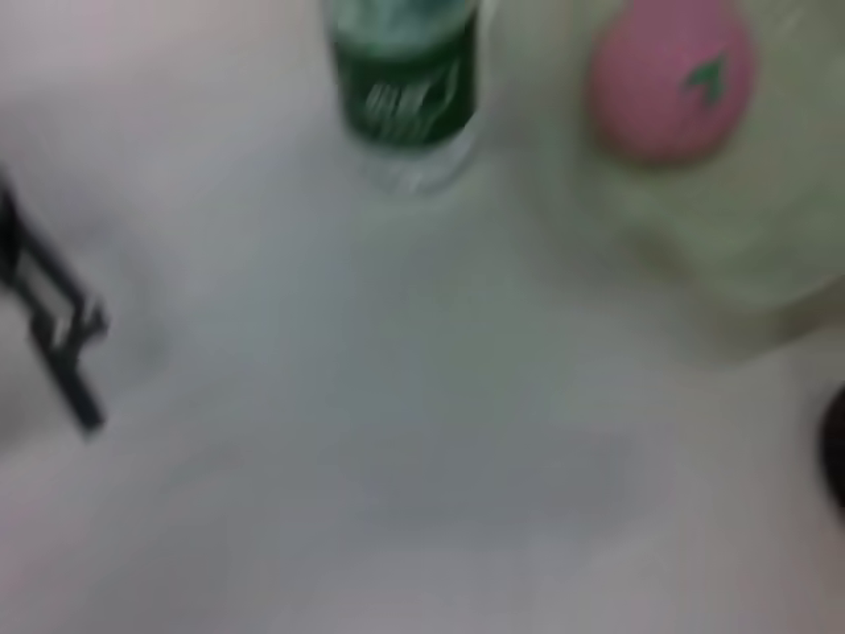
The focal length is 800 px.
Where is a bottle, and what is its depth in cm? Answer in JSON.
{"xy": [405, 53], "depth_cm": 28.8}
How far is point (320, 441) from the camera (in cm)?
30.5
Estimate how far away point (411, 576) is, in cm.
28.4
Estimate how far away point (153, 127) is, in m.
0.370
